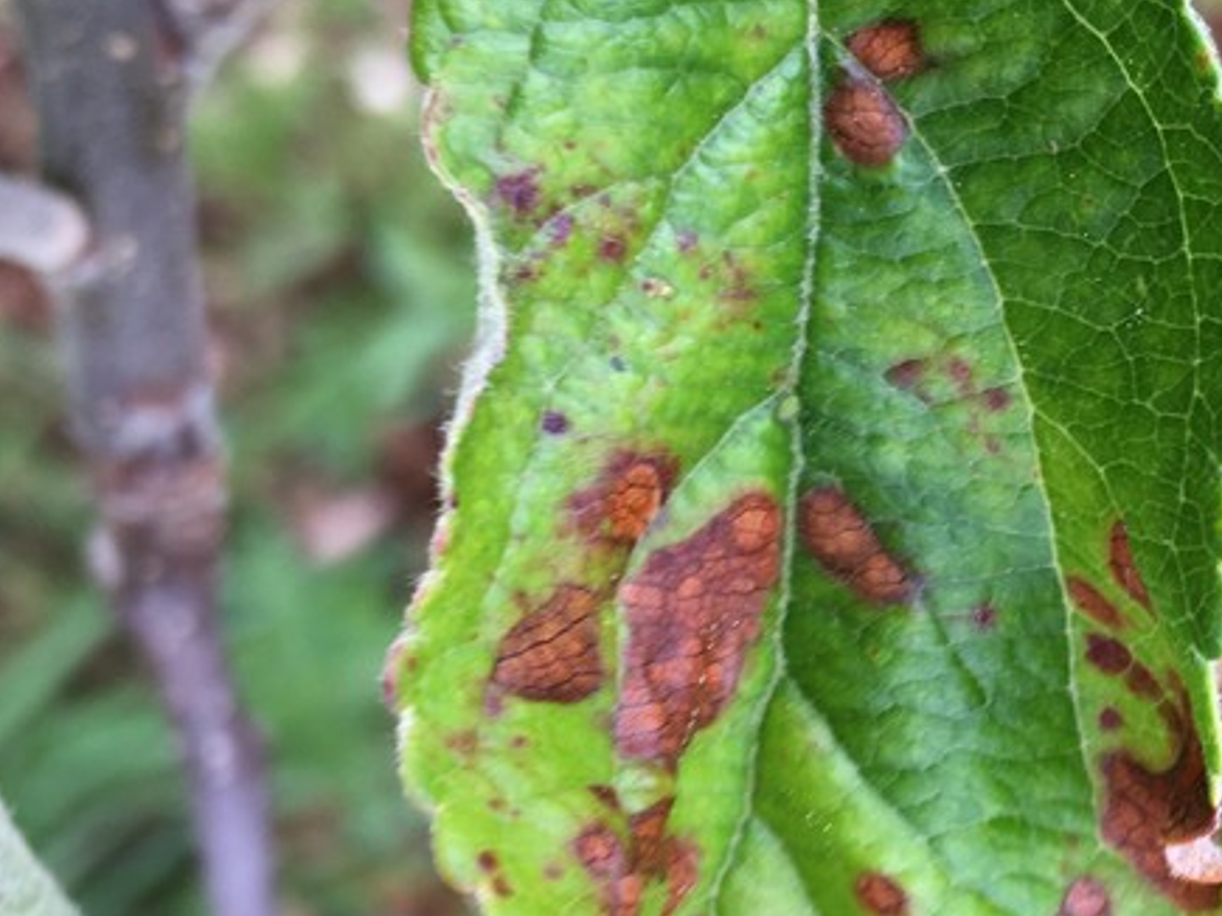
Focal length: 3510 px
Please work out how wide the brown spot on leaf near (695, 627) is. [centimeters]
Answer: 0.6 centimetres
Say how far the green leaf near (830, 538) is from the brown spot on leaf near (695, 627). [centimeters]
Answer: 0.7 centimetres
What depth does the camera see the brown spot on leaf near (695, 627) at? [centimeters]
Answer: 15.9 centimetres
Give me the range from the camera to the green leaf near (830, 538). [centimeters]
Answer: 15.8 centimetres
